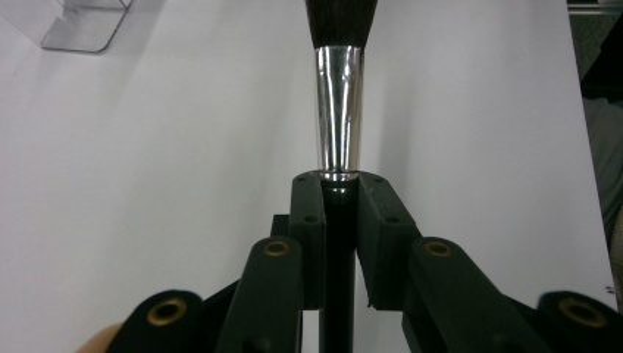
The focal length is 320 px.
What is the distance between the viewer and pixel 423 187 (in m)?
0.163

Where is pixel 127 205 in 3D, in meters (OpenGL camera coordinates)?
(-0.103, -0.016, -0.178)

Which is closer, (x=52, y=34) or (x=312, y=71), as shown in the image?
(x=312, y=71)

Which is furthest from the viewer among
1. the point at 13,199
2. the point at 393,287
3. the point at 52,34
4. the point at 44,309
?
the point at 52,34

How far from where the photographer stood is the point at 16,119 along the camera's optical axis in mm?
212

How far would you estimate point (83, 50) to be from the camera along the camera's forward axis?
227 millimetres

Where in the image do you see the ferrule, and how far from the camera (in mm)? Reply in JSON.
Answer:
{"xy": [338, 111], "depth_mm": 84}

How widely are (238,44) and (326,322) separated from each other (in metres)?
0.187

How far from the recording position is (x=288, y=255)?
0.214 feet

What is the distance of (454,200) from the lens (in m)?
0.159

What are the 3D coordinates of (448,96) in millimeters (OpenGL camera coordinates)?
(79, 46, -182)

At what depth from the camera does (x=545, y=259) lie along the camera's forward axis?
0.144 metres

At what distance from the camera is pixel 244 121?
0.191m

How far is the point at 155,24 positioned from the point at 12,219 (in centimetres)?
15.7

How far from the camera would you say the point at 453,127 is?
0.174 meters

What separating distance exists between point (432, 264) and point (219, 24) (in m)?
0.226

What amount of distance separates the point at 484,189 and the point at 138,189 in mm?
186

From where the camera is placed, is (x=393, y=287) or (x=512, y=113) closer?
(x=393, y=287)
